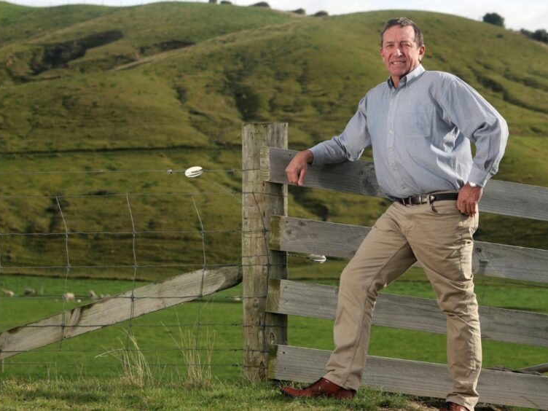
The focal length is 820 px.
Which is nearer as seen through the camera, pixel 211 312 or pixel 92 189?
pixel 211 312

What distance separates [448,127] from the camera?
4.85 meters

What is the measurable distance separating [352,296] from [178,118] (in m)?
68.7

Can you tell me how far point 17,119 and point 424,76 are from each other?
7048 cm

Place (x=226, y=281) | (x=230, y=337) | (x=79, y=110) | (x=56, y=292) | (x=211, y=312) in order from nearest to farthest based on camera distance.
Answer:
(x=226, y=281) → (x=230, y=337) → (x=211, y=312) → (x=56, y=292) → (x=79, y=110)

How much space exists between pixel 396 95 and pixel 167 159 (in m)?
57.6

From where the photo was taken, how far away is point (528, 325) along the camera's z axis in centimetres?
554

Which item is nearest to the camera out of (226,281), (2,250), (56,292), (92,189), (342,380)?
(342,380)

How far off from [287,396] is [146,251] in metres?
41.1

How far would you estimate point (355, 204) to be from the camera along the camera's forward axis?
184 ft

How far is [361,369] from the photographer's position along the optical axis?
5002 mm

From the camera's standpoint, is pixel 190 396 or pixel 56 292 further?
pixel 56 292

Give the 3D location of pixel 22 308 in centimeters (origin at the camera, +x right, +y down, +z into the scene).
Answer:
(-715, 294, 2357)

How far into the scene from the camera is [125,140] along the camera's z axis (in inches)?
2599

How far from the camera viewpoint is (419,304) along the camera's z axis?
552 cm

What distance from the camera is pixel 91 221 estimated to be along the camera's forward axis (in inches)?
1955

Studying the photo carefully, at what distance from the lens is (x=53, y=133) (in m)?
66.8

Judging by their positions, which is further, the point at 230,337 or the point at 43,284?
the point at 43,284

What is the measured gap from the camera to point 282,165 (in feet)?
18.9

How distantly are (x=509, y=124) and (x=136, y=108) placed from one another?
117ft

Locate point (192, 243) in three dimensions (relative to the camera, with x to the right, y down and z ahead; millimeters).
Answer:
(-4651, 2150, 47069)

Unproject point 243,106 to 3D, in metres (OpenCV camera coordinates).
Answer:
(-3.01, -9.60, 79.75)

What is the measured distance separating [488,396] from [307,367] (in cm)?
126
